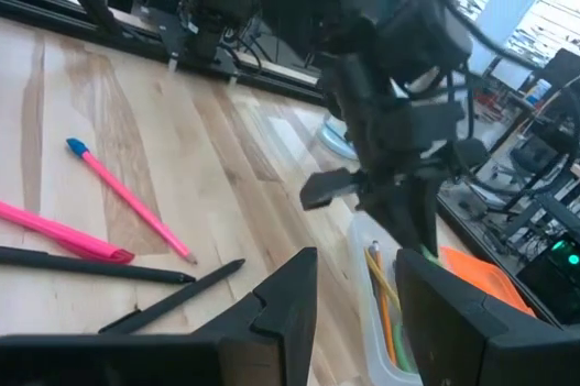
**In standard image coordinates, where y grows downward, which of the blue cap at <75, 143> or the black pen at <7, 256> has the smaller y value?
A: the black pen
B: the blue cap**
B

**If the black pen at <7, 256> is the target, which direction of camera turn would correct the aim, left or right?
A: right
B: left**
B

**Dragging the blue cap at <75, 143> to the left in the image: toward the centre or away from the centre?
A: toward the centre
B: away from the centre**
B

**From the camera's perspective, should a hand pushing the black pen at <7, 256> sideways toward the gripper start on its right or left side?
A: right
B: left**
B

